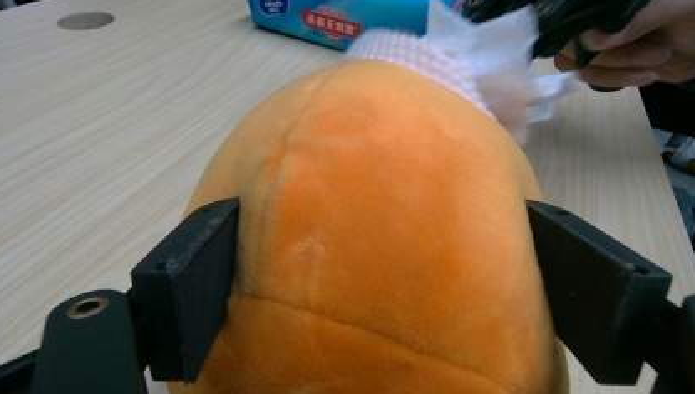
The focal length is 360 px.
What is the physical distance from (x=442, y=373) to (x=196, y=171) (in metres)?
0.188

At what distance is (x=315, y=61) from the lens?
1.070ft

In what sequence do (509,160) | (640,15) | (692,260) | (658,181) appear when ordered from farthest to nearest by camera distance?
(658,181), (692,260), (640,15), (509,160)

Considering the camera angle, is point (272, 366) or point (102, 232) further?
point (102, 232)

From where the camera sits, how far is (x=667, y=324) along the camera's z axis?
62 mm

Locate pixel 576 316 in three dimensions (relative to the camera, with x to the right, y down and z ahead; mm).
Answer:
(46, 24, 72)

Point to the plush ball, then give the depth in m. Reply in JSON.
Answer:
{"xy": [375, 238], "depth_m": 0.072}

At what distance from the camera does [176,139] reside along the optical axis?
233 mm

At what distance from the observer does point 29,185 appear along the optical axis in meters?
0.195

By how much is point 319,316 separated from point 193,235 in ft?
0.094

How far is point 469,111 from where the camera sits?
3.57 inches

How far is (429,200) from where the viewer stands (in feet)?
0.243

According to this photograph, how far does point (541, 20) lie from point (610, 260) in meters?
0.109

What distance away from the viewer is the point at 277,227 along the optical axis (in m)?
0.076

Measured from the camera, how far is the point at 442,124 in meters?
0.083

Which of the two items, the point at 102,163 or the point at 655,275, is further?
the point at 102,163

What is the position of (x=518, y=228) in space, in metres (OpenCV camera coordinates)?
(0.037, 0.007, 0.078)

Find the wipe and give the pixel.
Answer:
[483, 52]
